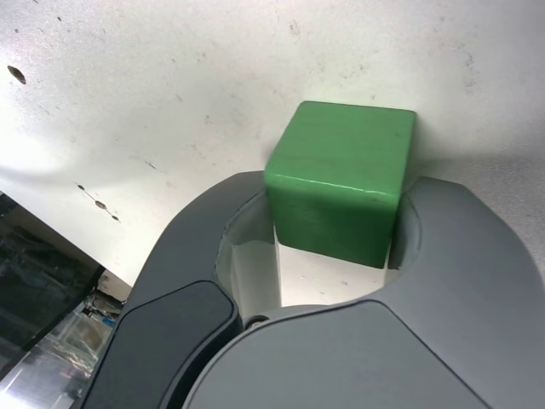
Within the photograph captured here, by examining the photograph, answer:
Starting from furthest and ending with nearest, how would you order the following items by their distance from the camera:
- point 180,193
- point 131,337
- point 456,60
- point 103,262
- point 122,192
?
point 103,262 > point 122,192 > point 180,193 > point 456,60 > point 131,337

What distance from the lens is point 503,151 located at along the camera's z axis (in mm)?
108

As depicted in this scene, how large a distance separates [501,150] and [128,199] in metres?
0.227

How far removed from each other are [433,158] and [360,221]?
0.044 m

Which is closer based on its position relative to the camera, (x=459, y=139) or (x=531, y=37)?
(x=531, y=37)

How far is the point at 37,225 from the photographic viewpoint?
3.300 m

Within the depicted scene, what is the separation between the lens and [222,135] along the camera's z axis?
6.07 inches

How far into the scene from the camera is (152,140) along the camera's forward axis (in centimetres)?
17.7

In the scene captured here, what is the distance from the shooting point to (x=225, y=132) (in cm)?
15.2

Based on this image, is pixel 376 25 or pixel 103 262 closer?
pixel 376 25

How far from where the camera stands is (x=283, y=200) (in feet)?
0.345

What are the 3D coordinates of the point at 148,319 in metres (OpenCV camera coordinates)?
(-0.026, 0.024, 0.070)

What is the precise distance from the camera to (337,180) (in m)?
0.095

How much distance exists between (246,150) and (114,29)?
72mm

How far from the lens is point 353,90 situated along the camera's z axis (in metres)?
0.113

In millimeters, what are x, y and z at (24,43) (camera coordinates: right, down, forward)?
(-118, -78, 159)

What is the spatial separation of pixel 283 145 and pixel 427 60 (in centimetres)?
4.9

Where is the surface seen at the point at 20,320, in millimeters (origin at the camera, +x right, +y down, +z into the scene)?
(-2358, 1092, 3105)

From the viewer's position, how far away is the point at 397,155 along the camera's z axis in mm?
98

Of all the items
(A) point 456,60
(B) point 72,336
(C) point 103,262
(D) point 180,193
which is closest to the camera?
(A) point 456,60

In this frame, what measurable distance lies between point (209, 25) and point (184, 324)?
99 mm

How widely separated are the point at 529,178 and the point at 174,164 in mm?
161
